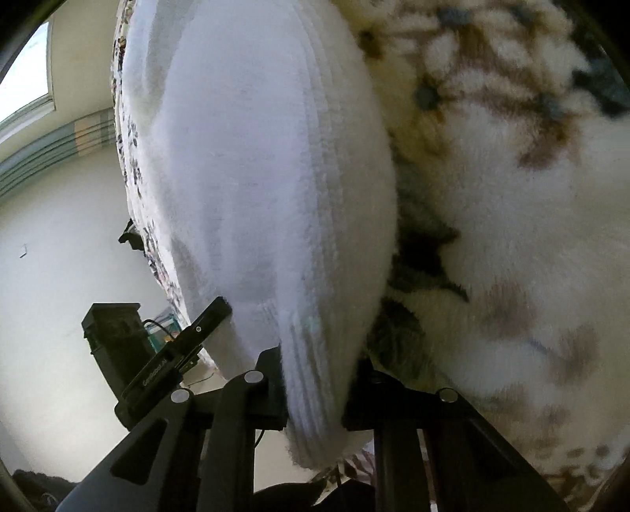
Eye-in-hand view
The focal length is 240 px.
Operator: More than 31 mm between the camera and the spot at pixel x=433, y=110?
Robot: yep
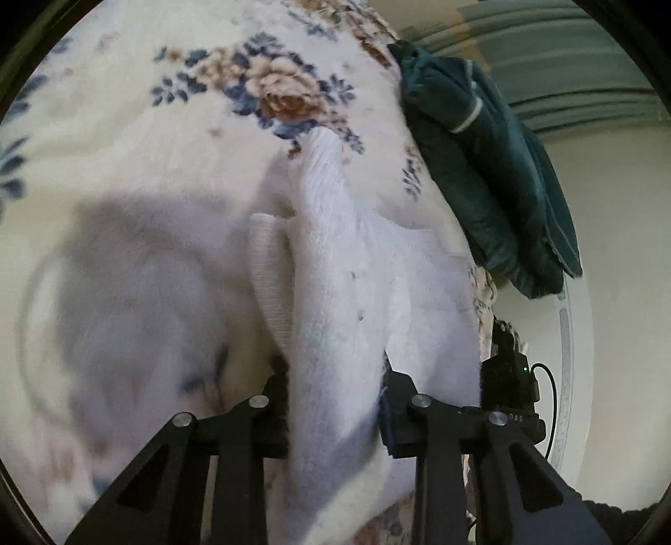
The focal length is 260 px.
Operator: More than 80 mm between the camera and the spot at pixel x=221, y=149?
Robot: yep
